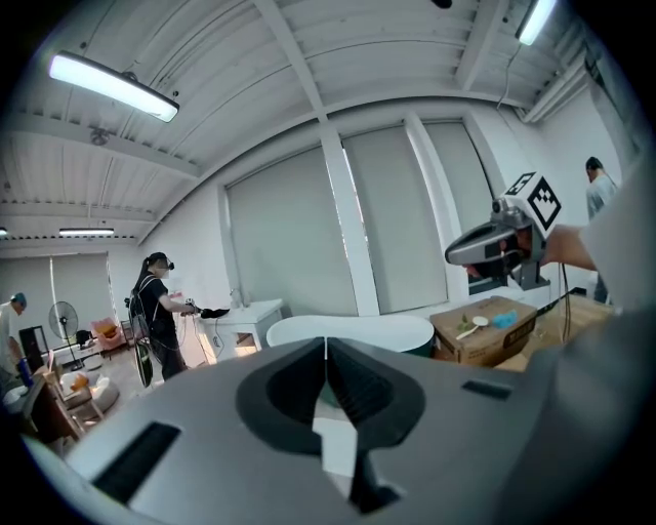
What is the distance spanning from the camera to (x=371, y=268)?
1459 mm

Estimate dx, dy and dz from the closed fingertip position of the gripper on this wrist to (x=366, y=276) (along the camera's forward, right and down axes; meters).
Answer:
(1.360, 0.365, 0.079)

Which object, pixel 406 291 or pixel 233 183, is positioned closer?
pixel 406 291

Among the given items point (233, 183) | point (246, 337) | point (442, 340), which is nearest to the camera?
point (442, 340)

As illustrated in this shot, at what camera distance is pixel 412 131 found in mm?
1309

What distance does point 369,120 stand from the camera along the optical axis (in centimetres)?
138.0

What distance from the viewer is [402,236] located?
5.037 feet

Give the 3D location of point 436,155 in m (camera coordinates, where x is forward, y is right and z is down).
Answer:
(1.204, 1.107, -1.101)

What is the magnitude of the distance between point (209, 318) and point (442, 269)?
2.528 metres

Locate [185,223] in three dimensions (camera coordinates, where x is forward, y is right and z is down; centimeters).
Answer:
(207.7, -247.5, -69.0)

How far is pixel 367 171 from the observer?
1.564m

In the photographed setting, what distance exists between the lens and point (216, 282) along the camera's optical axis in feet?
6.279

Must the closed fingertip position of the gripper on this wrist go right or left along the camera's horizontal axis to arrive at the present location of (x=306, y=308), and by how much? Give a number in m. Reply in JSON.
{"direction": "left", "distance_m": 0.253}

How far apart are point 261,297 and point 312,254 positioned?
2.949 ft

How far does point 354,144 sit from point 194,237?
2691 mm

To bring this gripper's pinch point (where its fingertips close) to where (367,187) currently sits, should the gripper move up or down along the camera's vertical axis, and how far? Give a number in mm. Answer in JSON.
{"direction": "up", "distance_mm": 888}

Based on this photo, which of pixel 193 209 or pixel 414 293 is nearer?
pixel 414 293

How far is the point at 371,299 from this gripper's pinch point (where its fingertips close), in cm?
145.1

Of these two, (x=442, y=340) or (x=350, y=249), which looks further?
(x=350, y=249)

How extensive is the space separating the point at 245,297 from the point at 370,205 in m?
1.988

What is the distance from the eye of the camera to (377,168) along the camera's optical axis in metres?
1.534

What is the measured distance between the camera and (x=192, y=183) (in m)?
1.758

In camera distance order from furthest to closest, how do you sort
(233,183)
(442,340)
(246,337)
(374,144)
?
(233,183) → (374,144) → (246,337) → (442,340)

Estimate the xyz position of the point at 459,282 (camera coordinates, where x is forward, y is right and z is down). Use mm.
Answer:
(1235, 1282, 193)

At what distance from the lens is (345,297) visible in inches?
65.23

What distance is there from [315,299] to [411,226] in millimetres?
1336

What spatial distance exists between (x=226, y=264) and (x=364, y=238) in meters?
1.784
